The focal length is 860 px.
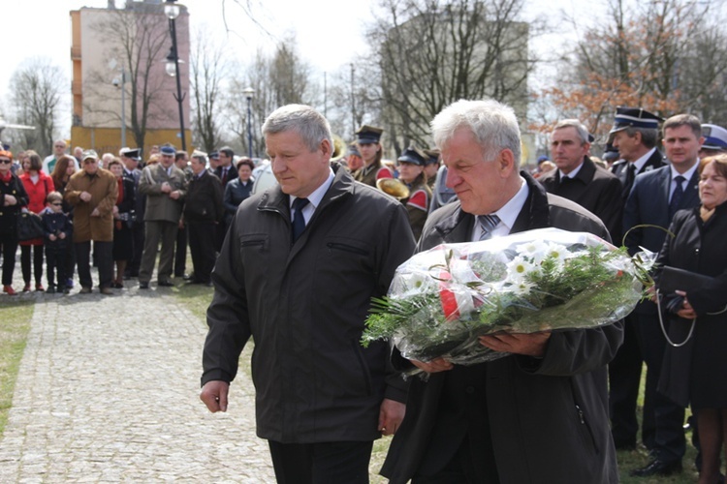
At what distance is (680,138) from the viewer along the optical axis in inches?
243

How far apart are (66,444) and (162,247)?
9182 mm

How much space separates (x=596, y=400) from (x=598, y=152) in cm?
3123

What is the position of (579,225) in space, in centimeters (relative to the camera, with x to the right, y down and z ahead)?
(73, -6, 291)

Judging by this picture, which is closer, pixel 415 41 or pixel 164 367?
pixel 164 367

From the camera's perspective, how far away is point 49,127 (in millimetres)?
65250

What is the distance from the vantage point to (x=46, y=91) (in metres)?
65.7

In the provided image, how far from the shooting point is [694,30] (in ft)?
93.6

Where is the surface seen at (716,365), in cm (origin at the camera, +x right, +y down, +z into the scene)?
(215, 75, 522)

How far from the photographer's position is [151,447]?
241 inches

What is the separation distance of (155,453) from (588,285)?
434 cm

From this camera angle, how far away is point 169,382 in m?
8.02

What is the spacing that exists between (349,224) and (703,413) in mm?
2993

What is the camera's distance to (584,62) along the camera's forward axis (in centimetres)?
3359

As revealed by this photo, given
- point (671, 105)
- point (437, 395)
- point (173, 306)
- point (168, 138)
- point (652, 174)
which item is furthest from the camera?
point (168, 138)

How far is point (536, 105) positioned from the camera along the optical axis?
34.8 meters

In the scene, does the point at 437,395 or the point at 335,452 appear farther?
the point at 335,452

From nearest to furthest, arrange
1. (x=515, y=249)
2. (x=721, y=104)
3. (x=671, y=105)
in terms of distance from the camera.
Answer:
(x=515, y=249)
(x=671, y=105)
(x=721, y=104)

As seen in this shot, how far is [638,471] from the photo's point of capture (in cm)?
576

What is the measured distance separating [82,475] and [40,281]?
901 cm

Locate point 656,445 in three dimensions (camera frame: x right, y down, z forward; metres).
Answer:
(2.00, 1.39, 5.84)

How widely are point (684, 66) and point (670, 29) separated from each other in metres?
10.0

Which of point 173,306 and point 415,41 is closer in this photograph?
point 173,306
